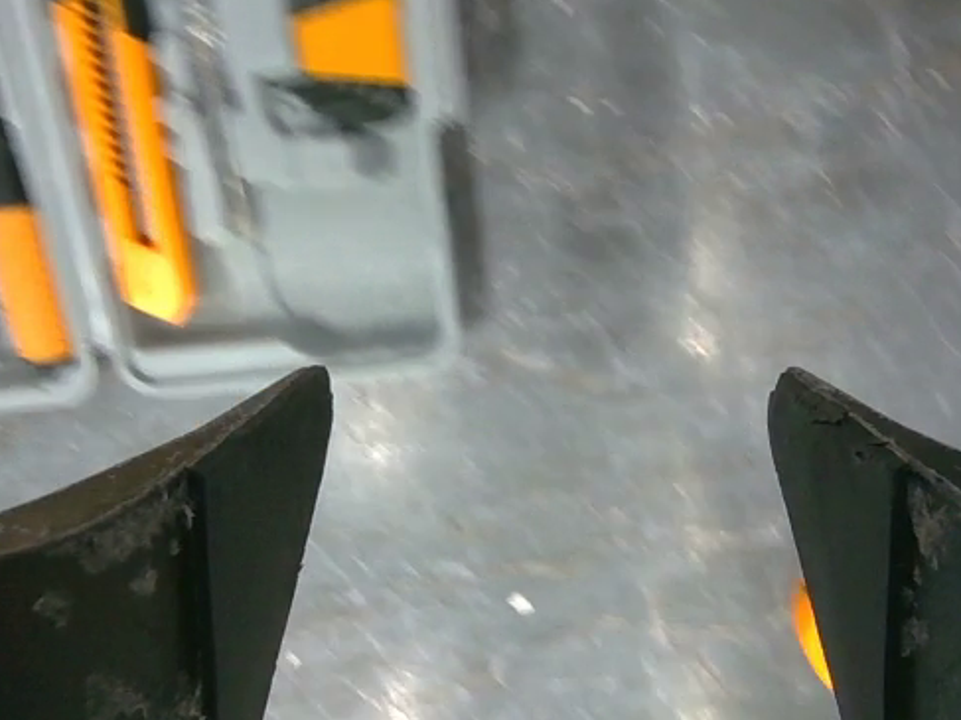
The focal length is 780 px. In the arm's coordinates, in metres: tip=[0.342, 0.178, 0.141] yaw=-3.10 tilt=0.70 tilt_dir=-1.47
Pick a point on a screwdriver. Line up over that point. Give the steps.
Screwdriver: pixel (20, 265)
Where the gripper would land: (567, 277)
Error right in the image ≈ -0.184 m
Error up in the image ≈ 0.009 m
Image right, in the arm's axes = (cos(yaw), sin(yaw)) = (cos(-3.10), sin(-3.10)) = (-0.999, -0.042)
Image up, in the arm's axes = (-sin(yaw), cos(yaw)) = (0.042, -0.999)
Move = error right × image right + error up × image up = -0.184 × (-0.999, -0.042) + 0.009 × (0.042, -0.999) = (0.184, -0.001) m
Target = tip + move = (0.342, 0.178) + (0.184, -0.001) = (0.526, 0.177) m
Length of the move = √(0.184² + (-0.001)²) = 0.184 m
Lined up before the move (within 0.02 m)? 0.184 ≥ 0.02, so no
